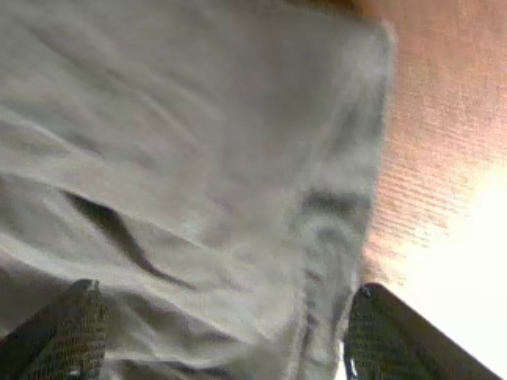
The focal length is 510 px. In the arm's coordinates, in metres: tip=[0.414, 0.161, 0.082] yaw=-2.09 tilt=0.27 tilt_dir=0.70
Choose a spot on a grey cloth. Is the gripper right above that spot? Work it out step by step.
Grey cloth: at (44, 107)
Going straight down, the gripper lands at: (293, 135)
Error right in the picture ~ -0.088 m
Error up in the picture ~ 0.009 m
Picture right, in the arm's axes = (cos(yaw), sin(yaw)) = (cos(-2.09), sin(-2.09)) = (-0.496, -0.868)
Picture up, in the arm's axes = (-sin(yaw), cos(yaw)) = (0.868, -0.496)
Move = error right * picture right + error up * picture up = -0.088 * (-0.496, -0.868) + 0.009 * (0.868, -0.496) = (0.051, 0.072) m
Target = tip + move = (0.414, 0.161) + (0.051, 0.072) = (0.465, 0.233) m
Distance to move = sqrt(0.051**2 + 0.072**2) = 0.088 m
Lined up (within 0.02 m)? 0.088 >= 0.02, so no
